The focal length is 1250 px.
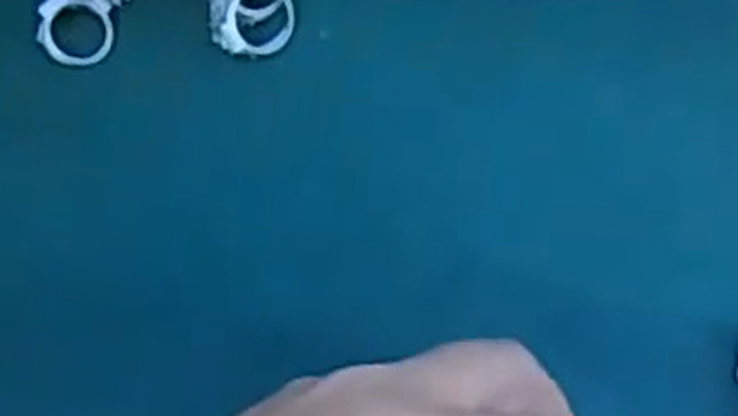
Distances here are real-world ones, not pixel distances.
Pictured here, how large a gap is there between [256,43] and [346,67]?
0.027m

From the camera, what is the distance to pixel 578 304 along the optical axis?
347mm

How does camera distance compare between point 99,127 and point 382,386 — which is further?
point 99,127

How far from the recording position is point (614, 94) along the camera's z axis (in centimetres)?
36.2

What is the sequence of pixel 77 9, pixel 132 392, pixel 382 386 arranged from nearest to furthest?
pixel 382 386 → pixel 132 392 → pixel 77 9

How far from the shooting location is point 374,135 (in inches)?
14.14

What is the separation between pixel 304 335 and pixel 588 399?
79mm

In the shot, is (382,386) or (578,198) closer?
(382,386)

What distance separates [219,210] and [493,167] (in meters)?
0.079

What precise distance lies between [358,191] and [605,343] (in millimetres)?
81

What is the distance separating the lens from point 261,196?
354 millimetres

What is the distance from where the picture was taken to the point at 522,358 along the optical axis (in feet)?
0.962

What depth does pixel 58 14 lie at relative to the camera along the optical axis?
0.370m

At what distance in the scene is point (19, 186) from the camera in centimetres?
35.8

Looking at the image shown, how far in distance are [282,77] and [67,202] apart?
71 millimetres

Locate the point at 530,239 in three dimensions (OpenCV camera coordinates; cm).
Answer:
(4.6, 0.9, 35.3)

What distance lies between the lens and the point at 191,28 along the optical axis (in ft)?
1.228

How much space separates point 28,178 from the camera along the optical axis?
36.0 cm

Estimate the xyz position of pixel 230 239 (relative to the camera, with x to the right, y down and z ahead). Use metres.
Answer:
(-0.038, 0.009, 0.348)

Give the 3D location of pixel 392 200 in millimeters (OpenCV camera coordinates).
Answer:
(7, -2, 353)

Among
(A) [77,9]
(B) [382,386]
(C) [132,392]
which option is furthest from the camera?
(A) [77,9]

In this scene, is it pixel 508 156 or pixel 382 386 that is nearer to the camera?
pixel 382 386

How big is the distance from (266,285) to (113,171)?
5.7 centimetres
